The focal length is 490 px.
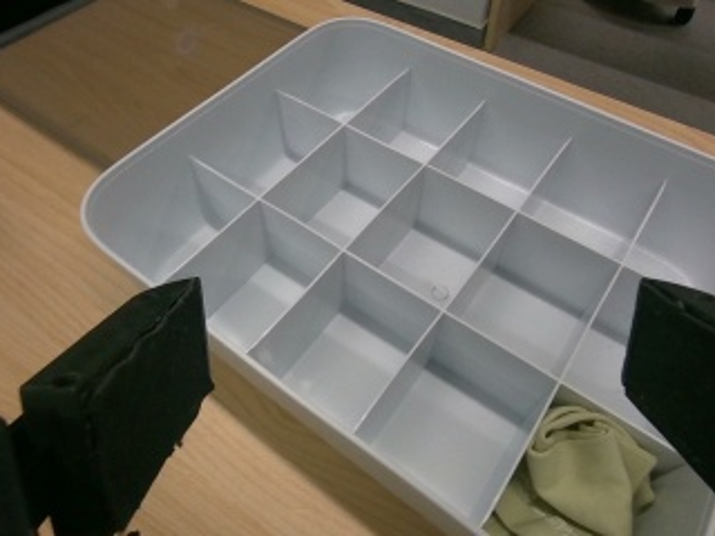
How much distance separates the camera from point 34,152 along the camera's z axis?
391 millimetres

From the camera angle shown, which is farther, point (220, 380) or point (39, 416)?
point (220, 380)

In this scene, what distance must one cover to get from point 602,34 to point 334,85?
1.49 meters

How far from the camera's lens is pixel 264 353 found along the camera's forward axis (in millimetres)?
240

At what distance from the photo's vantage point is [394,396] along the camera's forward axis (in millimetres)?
238

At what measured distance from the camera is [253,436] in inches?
10.26

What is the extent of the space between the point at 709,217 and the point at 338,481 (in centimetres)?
25.7

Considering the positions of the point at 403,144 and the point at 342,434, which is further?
the point at 403,144

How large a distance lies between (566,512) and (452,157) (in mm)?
220

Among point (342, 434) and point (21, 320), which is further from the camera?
point (21, 320)

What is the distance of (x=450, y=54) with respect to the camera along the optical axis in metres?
0.32

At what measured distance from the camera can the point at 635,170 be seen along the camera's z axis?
288 millimetres

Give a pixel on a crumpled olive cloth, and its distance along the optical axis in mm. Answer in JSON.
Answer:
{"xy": [577, 474], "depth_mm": 204}

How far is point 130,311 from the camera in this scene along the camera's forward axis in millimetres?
76

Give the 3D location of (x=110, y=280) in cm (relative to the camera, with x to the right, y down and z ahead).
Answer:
(-16.0, 0.8, 32.0)

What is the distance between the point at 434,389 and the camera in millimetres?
268

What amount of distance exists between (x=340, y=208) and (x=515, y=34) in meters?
1.44

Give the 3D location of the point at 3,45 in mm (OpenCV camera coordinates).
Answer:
(-336, -212, 471)
